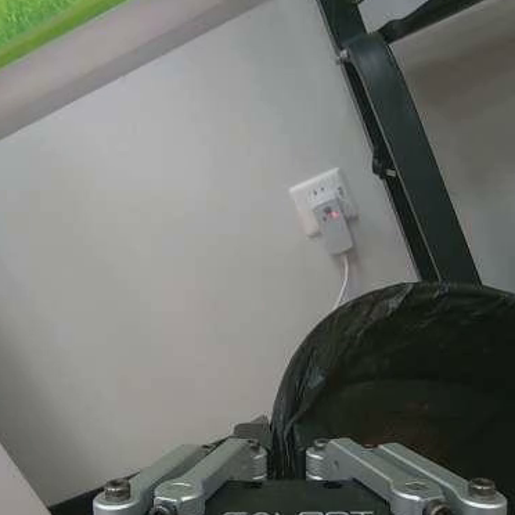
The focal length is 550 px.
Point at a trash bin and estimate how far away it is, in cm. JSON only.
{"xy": [501, 386], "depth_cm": 31.7}
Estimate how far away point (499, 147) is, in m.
0.838
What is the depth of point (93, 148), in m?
0.836
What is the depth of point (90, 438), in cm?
102.0
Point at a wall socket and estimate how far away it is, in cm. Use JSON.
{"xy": [316, 190], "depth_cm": 85.1}
